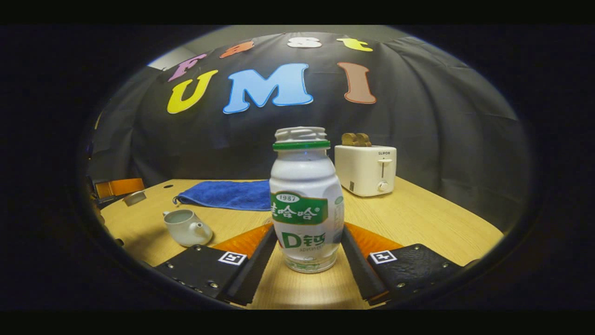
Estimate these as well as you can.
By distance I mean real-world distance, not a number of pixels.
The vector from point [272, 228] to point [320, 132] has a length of 0.11 m.
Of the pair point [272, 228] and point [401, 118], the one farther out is point [401, 118].
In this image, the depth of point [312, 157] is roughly 0.09 m.
